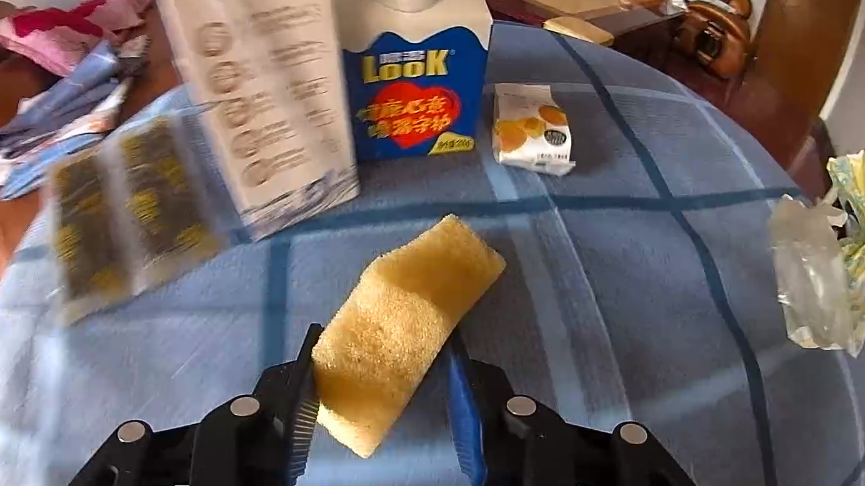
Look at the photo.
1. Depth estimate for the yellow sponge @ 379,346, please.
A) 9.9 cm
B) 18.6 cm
A
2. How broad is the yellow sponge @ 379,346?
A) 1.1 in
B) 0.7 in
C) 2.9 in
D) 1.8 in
A
